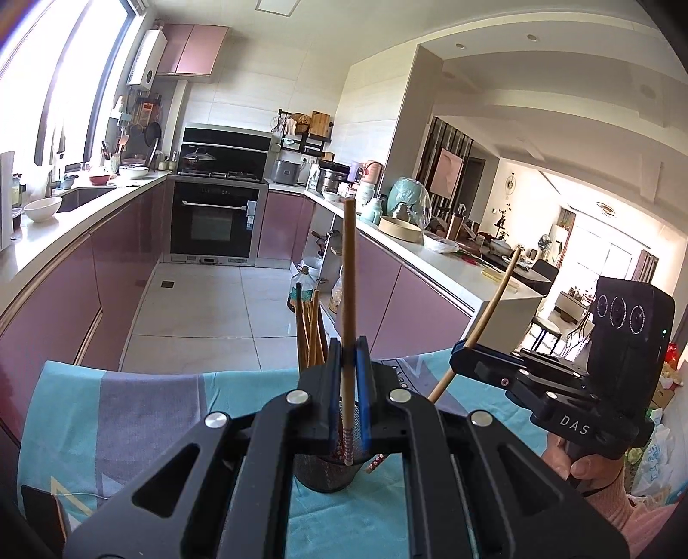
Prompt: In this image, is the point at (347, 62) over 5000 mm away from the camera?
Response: No

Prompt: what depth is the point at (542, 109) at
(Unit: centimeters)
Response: Estimated at 144.9 cm.

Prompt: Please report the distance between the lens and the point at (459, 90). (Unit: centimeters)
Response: I'd say 217.7 cm.

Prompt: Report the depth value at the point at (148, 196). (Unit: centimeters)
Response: I'd estimate 130.5 cm.

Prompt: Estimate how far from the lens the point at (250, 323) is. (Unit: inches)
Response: Depth: 64.2 in.

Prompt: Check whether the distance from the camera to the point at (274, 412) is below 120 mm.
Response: Yes

